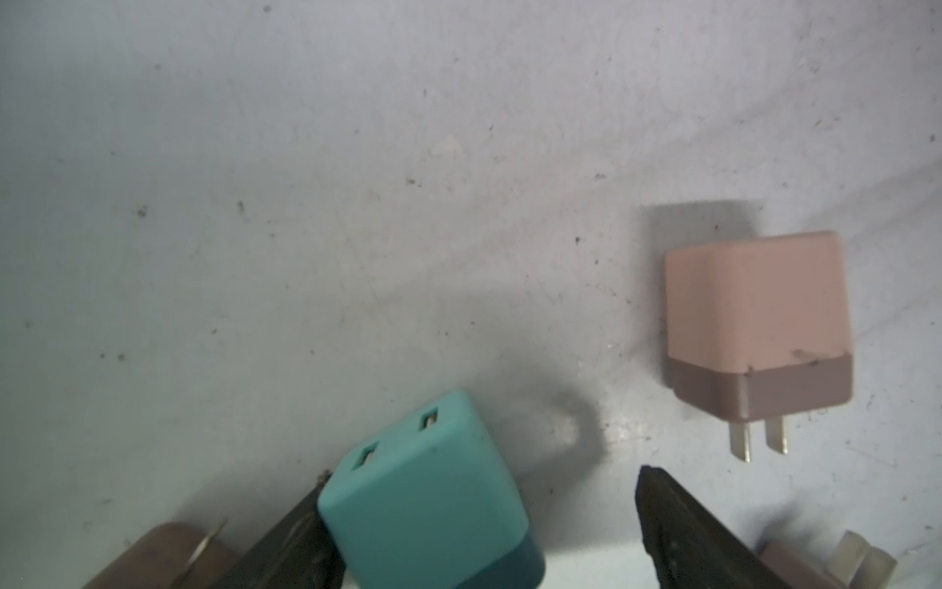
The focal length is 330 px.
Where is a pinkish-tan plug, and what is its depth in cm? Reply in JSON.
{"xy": [754, 315], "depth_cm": 8.4}
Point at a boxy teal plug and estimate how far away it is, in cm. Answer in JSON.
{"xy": [428, 504], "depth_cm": 7.0}
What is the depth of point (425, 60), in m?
0.088
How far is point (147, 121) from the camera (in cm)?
8.1
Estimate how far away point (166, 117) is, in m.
0.081
